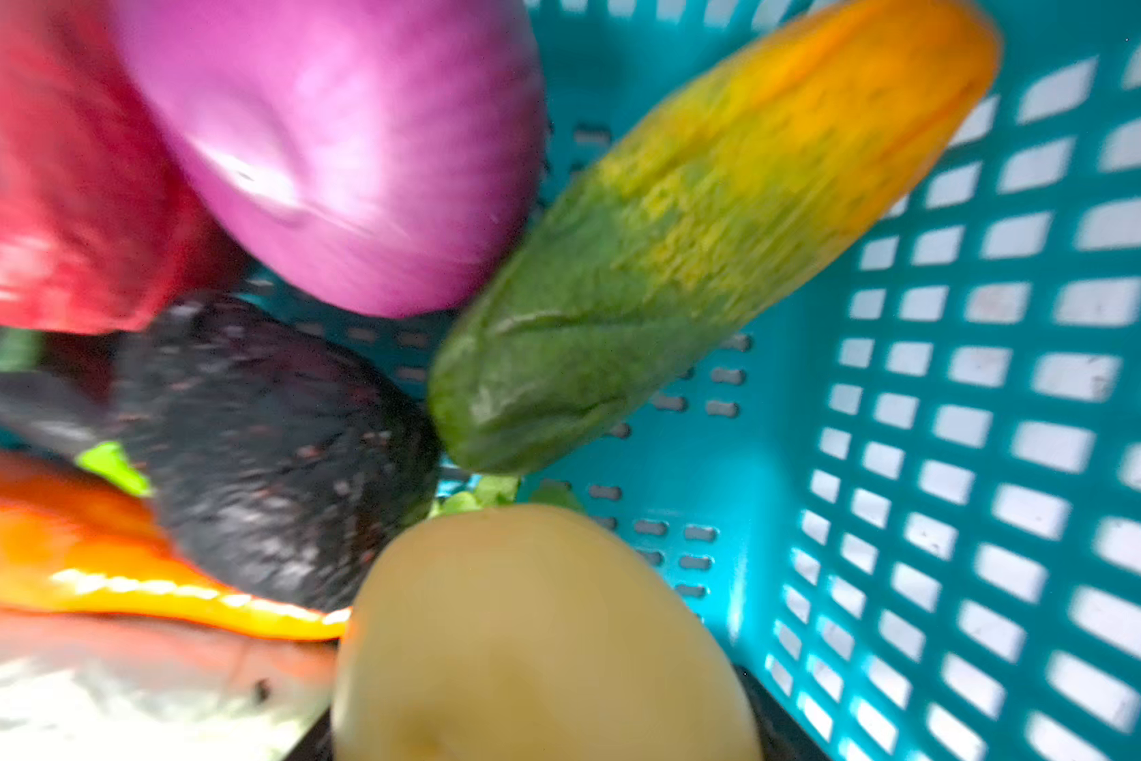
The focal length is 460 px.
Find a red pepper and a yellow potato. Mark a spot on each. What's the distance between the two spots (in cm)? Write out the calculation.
Red pepper: pixel (44, 220), depth ≈ 8.4 cm
Yellow potato: pixel (540, 689), depth ≈ 6.1 cm
Difference in the image plane ≈ 11.3 cm
Depth difference = 8.4 - 6.1 = 2.3 cm
Total distance = sqrt(difference in the image plane^2 + depth difference^2) = sqrt(11.3^2 + 2.3^2) = 11.5 cm
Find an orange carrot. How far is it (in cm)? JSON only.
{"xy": [3, 527], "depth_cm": 11.2}
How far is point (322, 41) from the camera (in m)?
0.07
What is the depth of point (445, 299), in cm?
9.6
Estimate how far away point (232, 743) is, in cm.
11.3
